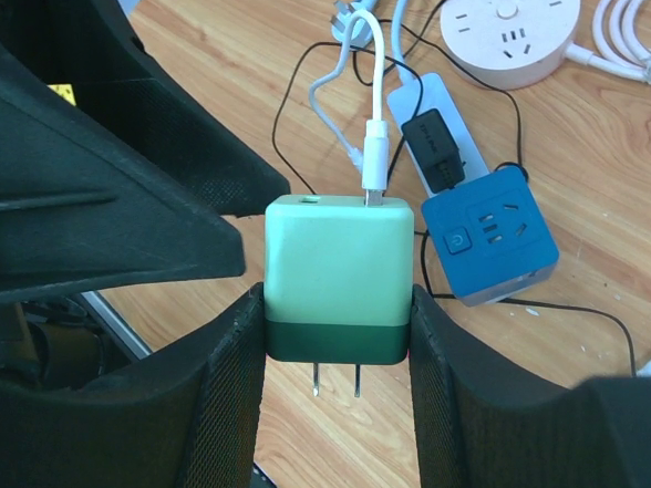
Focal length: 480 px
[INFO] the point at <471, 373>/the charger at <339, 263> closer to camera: The point at <471, 373>
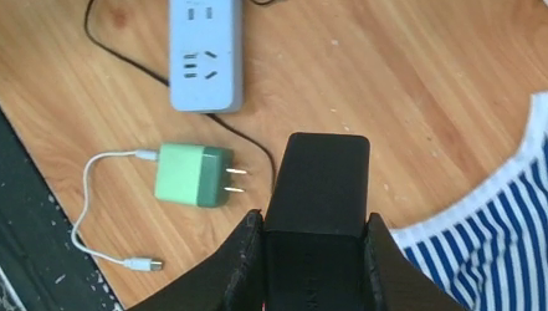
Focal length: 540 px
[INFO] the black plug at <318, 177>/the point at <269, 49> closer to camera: The black plug at <318, 177>
